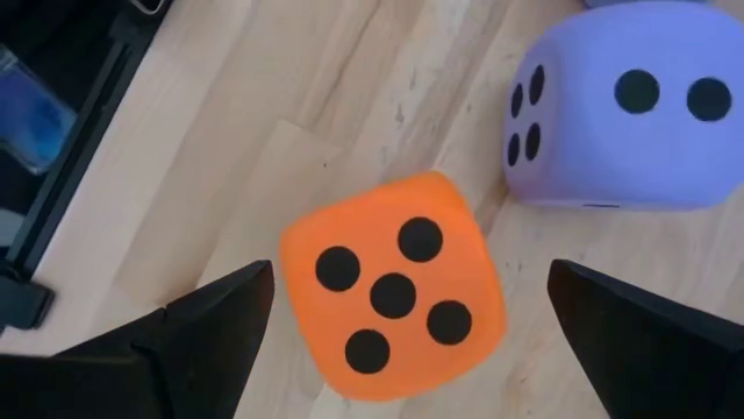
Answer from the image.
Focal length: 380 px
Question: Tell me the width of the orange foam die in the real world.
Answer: 76 mm

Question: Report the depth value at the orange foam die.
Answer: 140 mm

